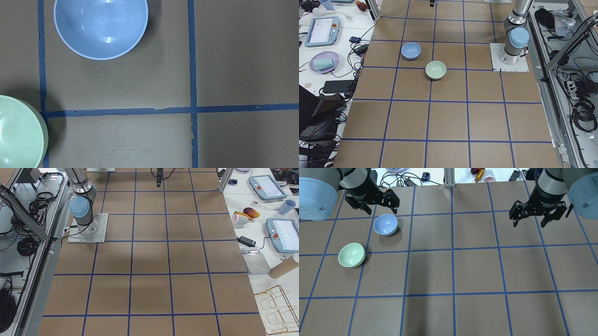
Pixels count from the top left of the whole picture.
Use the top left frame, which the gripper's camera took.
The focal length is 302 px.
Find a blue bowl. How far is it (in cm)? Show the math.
Position in the image: (100, 11)
Edge pixels: (53, 12), (148, 12)
Apparent size = 148 - 53 = 95 px
Actual size ≈ 13.6 cm
Distance = focal length × actual size / apparent size = 302 × 13.6 / 95 = 43.2 cm
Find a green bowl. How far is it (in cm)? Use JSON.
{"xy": [4, 142], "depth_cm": 48.2}
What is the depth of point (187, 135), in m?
0.486
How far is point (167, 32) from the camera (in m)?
0.485
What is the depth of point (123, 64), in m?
0.486
